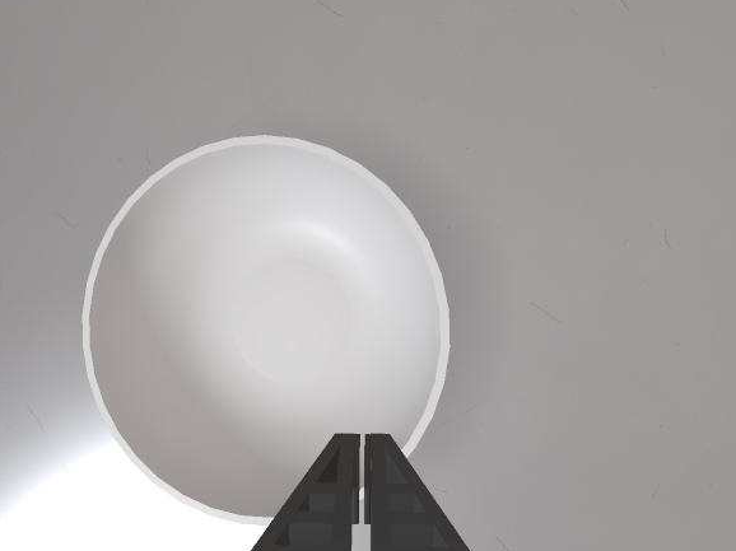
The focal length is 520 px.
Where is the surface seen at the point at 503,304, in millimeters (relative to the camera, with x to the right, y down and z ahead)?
(54, 12, 210)

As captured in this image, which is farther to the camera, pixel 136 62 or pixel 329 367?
pixel 136 62

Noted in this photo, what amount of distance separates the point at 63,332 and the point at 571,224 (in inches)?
9.19

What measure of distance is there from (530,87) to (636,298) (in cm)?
9.2

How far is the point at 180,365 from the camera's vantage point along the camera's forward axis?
0.726 feet

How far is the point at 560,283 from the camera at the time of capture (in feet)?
0.675

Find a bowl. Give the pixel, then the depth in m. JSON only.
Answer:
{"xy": [261, 321], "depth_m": 0.225}

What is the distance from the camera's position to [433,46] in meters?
0.216

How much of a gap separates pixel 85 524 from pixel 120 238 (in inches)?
5.66

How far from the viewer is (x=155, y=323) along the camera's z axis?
219mm

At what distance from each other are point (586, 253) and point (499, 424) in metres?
0.076

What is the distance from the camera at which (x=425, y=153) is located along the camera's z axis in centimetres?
21.6

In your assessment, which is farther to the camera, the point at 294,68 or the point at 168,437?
the point at 294,68

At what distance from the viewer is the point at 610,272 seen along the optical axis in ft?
0.664

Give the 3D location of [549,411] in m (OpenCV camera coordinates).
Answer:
(0.071, 0.054, 0.206)

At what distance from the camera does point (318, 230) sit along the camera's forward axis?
0.714 ft

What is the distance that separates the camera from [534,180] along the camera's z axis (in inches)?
8.18
